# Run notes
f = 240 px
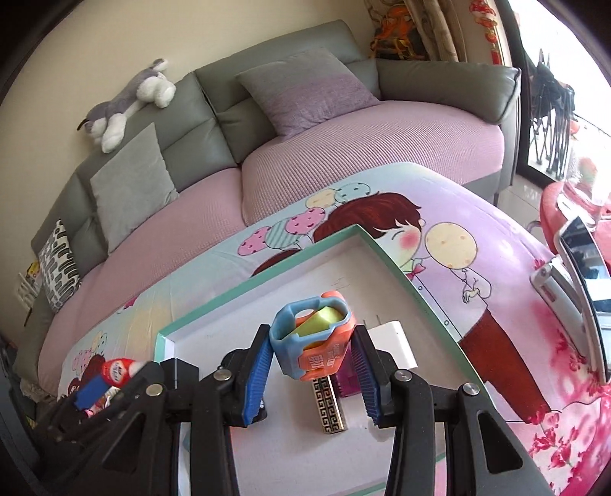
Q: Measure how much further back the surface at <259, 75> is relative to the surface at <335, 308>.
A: Roughly 52.5 cm farther from the camera.
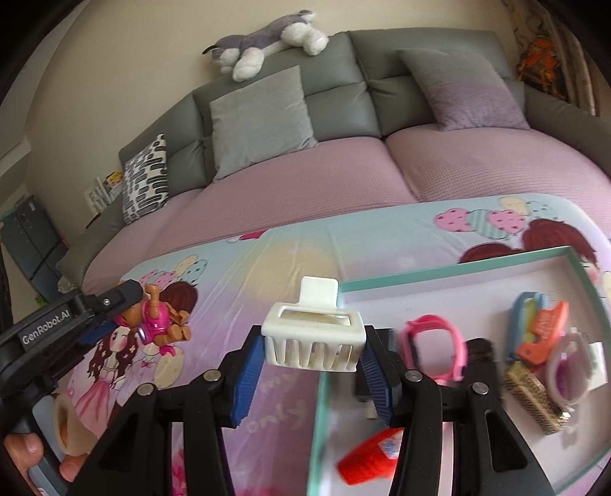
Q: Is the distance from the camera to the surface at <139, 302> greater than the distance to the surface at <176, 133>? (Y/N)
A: N
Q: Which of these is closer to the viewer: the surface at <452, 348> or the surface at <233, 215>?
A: The surface at <452, 348> is closest.
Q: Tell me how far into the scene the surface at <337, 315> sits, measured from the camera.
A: It's about 12.6 cm away.
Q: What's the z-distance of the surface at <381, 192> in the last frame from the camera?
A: Roughly 41.9 cm.
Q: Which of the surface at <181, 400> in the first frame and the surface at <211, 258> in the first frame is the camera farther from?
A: My answer is the surface at <211, 258> in the first frame.
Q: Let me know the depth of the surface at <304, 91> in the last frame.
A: Close to 73.8 cm.
